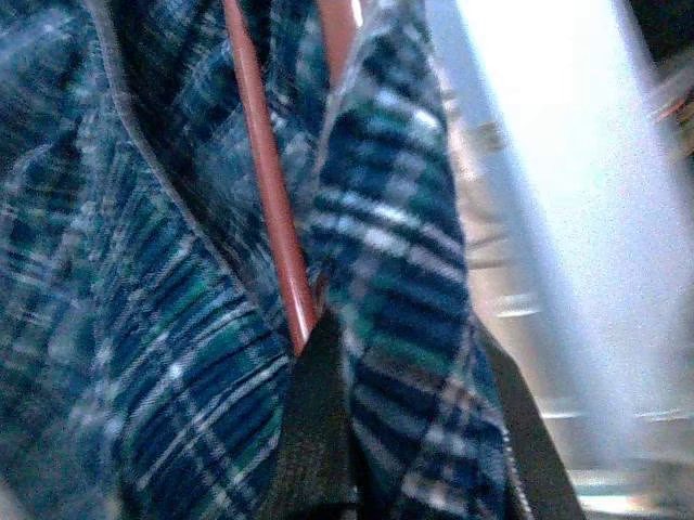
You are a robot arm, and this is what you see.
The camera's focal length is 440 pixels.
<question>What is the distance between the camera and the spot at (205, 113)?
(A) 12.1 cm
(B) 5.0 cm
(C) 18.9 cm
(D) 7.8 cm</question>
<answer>A</answer>
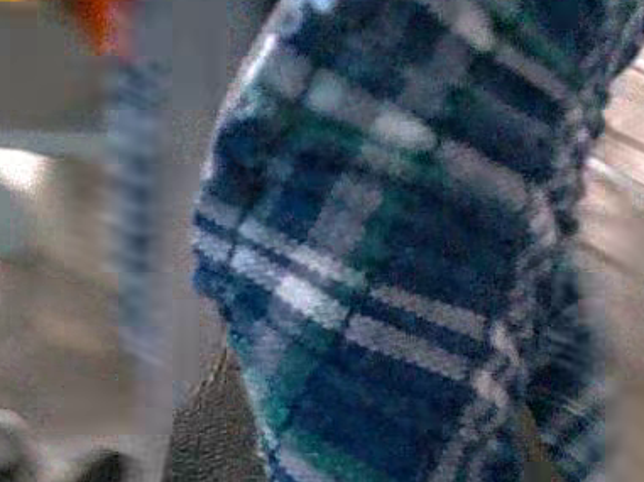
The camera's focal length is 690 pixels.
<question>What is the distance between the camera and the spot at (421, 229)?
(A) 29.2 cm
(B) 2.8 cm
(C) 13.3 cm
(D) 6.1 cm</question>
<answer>D</answer>
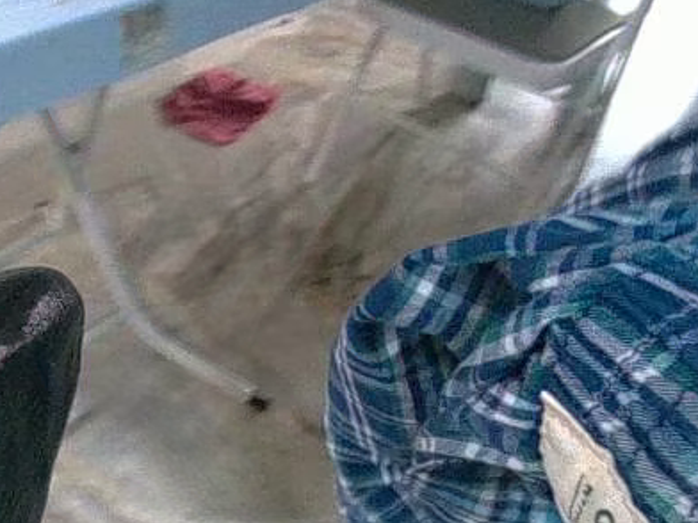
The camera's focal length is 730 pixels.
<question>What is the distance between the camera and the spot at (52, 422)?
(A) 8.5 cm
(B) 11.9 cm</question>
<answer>A</answer>
